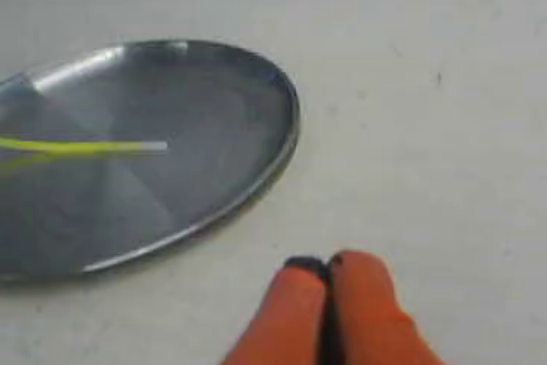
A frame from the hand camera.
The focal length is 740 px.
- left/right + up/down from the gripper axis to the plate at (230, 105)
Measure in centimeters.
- It's 6.7 centimeters to the left and 10.7 centimeters down in the gripper's frame.
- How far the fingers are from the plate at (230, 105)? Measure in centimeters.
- Roughly 41.4 centimeters.
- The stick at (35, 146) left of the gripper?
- Yes.
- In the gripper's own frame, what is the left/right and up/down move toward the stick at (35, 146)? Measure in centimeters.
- The in-plane displacement from the gripper axis to the stick at (35, 146) amounts to 19.9 centimeters to the left and 12.8 centimeters down.
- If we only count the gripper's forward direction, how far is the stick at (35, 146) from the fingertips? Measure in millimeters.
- 372 millimeters or so.
